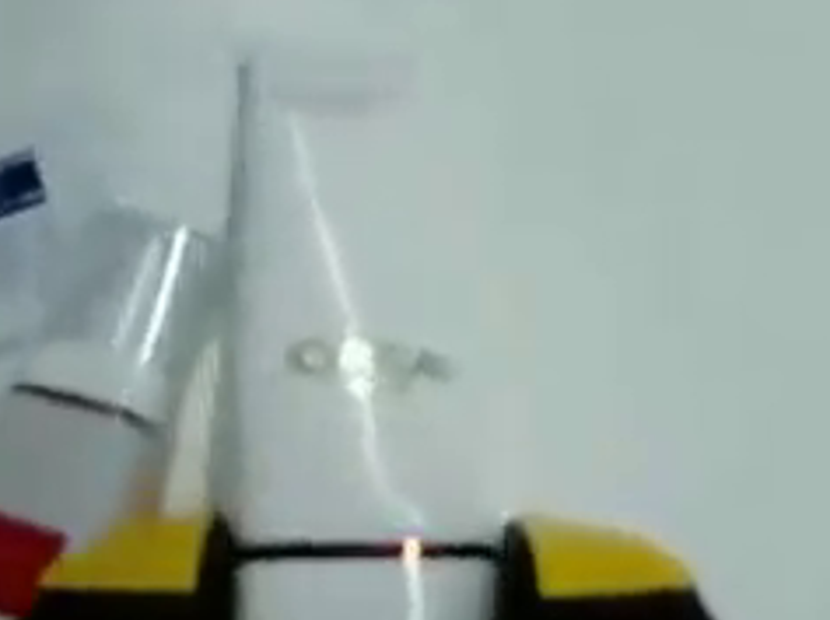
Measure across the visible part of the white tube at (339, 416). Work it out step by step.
Physical size ≈ 4.1 cm
Edges: (235, 423), (476, 407)
Size in pixels = √((476 − 235)² + (423 − 407)²) = 242 px
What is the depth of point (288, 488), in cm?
10.6
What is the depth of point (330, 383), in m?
0.121
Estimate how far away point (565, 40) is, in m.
0.237
